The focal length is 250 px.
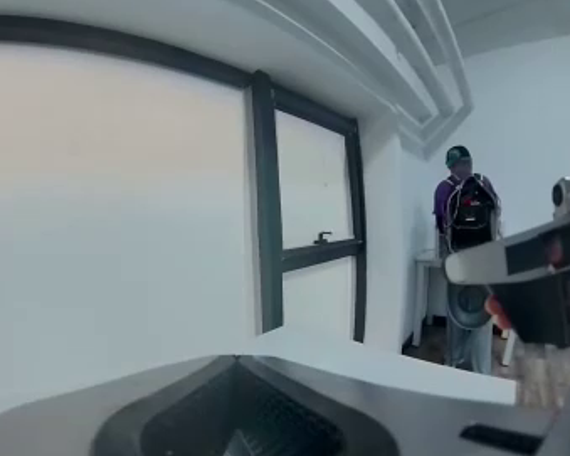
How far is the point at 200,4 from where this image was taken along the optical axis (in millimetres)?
660

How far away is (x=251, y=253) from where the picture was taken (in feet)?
3.794

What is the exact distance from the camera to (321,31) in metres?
1.132

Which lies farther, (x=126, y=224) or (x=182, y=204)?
(x=182, y=204)

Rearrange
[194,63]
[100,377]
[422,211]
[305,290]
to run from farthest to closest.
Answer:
1. [422,211]
2. [305,290]
3. [194,63]
4. [100,377]

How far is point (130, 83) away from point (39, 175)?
0.476 meters

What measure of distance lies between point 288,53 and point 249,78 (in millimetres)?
229

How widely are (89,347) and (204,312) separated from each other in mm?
455

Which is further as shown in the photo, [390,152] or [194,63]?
[390,152]

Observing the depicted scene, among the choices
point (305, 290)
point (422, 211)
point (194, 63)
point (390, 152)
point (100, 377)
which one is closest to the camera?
point (100, 377)

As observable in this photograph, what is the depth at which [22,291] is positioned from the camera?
19.45 inches

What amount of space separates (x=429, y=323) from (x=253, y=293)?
7.195 feet

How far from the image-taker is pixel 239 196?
1.114 metres

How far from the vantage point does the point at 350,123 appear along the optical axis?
179.5 cm

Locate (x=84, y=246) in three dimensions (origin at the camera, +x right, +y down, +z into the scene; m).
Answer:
(-0.628, 0.060, 0.645)

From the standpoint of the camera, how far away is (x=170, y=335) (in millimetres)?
851

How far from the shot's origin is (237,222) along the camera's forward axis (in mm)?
1101

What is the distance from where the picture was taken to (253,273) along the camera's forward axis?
1.159m

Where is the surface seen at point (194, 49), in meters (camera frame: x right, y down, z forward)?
(-0.356, -0.765, 0.895)

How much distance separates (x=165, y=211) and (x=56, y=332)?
1.856ft

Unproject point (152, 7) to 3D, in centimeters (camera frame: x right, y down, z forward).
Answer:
(-41.2, -75.9, 61.6)

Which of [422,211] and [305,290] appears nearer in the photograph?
[305,290]

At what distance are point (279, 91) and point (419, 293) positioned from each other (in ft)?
6.447
